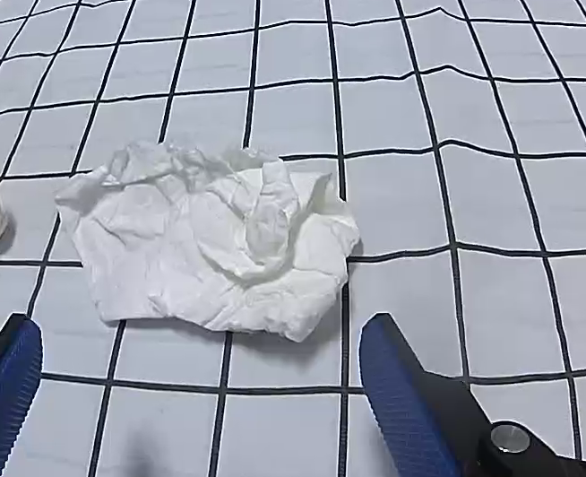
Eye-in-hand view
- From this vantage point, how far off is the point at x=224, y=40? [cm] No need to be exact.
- ~27 cm
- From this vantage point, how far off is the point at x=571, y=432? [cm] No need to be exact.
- ~15 cm
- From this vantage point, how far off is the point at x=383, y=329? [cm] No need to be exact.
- ~11 cm
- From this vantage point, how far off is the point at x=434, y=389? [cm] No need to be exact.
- ~9 cm
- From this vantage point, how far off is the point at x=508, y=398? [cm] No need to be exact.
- ~16 cm
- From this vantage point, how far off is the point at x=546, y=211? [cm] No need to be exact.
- ~20 cm
